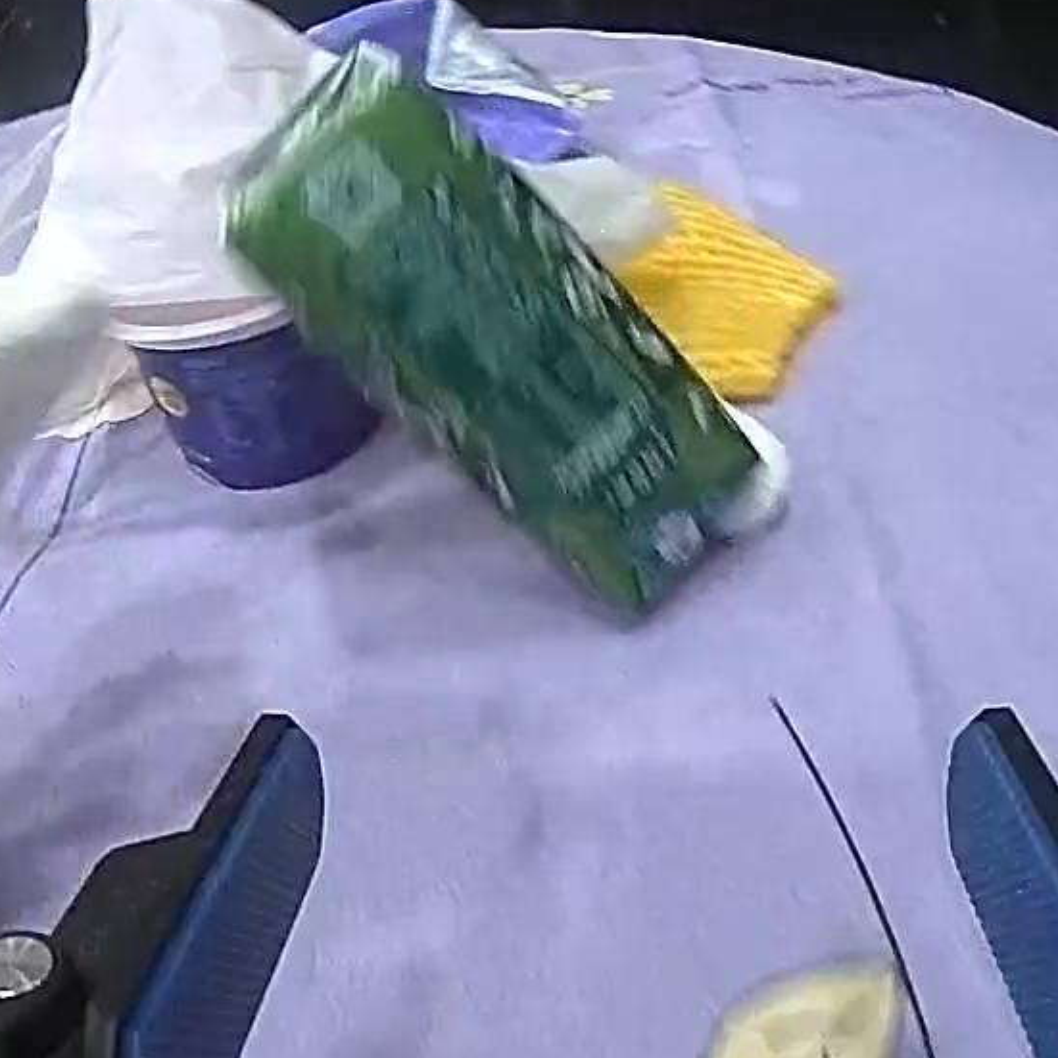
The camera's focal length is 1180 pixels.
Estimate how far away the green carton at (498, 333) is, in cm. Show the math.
Actual span ≈ 4.5 cm
Edge pixels: (412, 426), (581, 245)
Span in pixels = sqrt((581 - 412)^2 + (426 - 245)^2) = 248 px
Distance = focal length * actual span / span in pixels = 1180 * 4.5 / 248 = 21.4 cm
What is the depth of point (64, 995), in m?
0.069
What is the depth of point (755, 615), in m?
0.251
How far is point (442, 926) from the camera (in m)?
0.195
